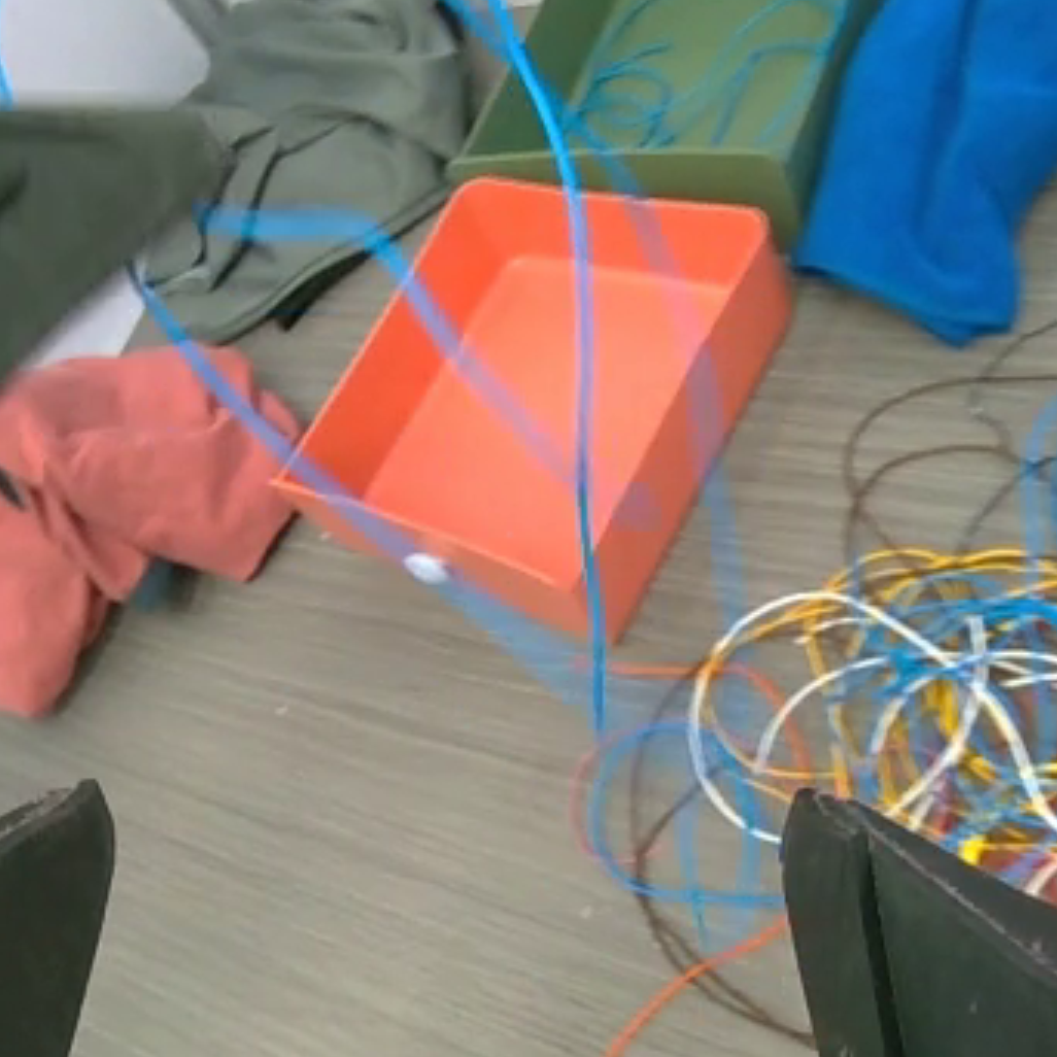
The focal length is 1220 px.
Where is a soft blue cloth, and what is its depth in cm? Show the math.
Location: (990, 47)
Endpoints: (845, 81), (1053, 169)
Size in pixels = √((1053 - 845)² + (169 - 81)²) = 226 px
Physical size ≈ 10.1 cm
Distance = focal length × physical size / size in pixels = 1220 × 10.1 / 226 = 54.5 cm
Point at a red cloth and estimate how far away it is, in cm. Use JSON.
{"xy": [131, 465], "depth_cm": 63.5}
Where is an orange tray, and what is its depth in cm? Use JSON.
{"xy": [468, 477], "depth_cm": 62.3}
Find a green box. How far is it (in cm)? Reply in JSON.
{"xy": [734, 29], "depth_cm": 66.5}
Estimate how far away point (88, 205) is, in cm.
21.6
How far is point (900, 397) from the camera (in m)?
0.530
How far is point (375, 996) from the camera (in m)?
0.532
